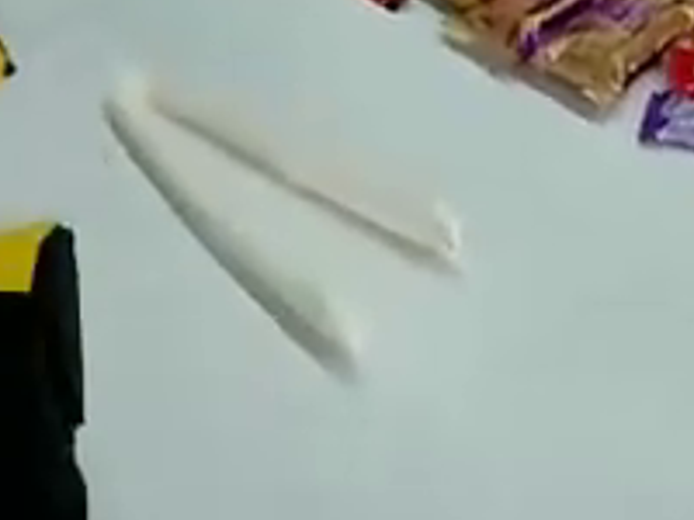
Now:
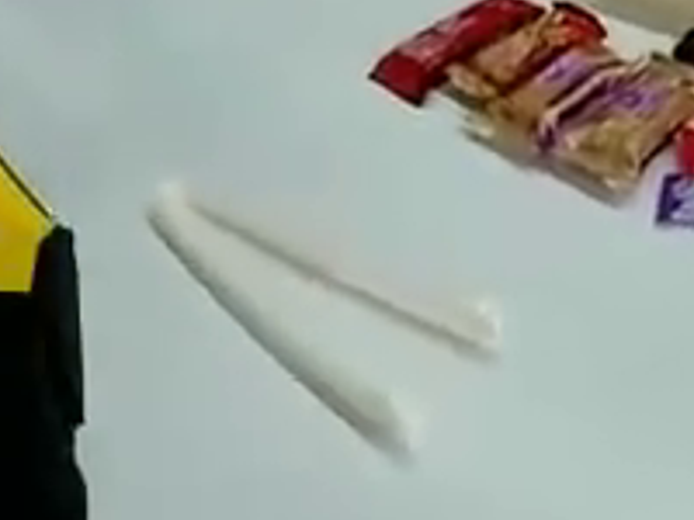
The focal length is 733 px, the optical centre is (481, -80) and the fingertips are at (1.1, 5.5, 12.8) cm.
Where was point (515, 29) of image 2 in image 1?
out of view
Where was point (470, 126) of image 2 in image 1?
[447, 31]
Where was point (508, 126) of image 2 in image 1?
[487, 33]
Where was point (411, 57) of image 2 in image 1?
out of view
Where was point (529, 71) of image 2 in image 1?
out of view
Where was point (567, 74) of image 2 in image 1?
out of view
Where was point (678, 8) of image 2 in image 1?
out of view
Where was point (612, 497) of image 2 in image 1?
[578, 435]
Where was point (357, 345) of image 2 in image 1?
[311, 253]
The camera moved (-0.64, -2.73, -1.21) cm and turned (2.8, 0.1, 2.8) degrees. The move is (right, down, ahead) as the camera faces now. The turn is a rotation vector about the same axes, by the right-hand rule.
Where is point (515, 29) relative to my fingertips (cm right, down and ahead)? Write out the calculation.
Match in image 1: out of view, so can't triangulate
Depth: about 35.6 cm
Right of the camera = (x - centre x) * depth / focal length = (515 - 481) * 35.6 / 733 = 1.7 cm
Down from the camera = (y - centre y) * depth / focal length = (29 - (-80)) * 35.6 / 733 = 5.3 cm
From the fingertips = (right, down, depth) - fingertips = (1.7, 5.3, 35.6) - (1.1, 5.5, 12.8) = (0.6, -0.2, 22.8) cm
If I closed now, would that point be between the fingertips? no
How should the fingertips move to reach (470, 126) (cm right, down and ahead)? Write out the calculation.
Match in image 1: (447, 31)
Lens distortion: too large to triangulate
Depth: about 30.8 cm
Right of the camera: about -0.5 cm
Down from the camera: about 8.9 cm
From the fingertips = (right, down, depth) - fingertips = (-0.5, 8.9, 30.8) - (1.1, 5.5, 12.8) = (-1.6, 3.4, 18.0) cm
If I closed now, would that point be between the fingertips? no
